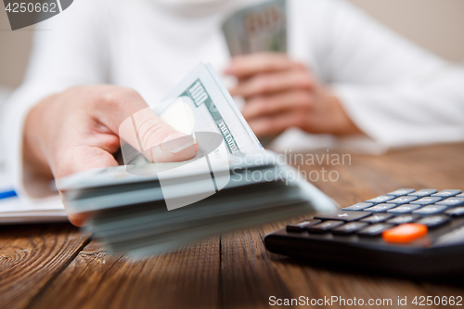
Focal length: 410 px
foreground pick, the orange calculator button located at (405, 233) vs the calculator button located at (343, 215) ... The orange calculator button.
the calculator button located at (343, 215) tip-to-tip length ... 0.7 inches.
dist the dollar bill located at (192, 183) to the orange calculator button located at (405, 233) ... 2.6 inches.
longest extent of the orange calculator button located at (405, 233) ... 0.5 inches.
the dollar bill located at (192, 183) observed depth ... 5.2 inches.
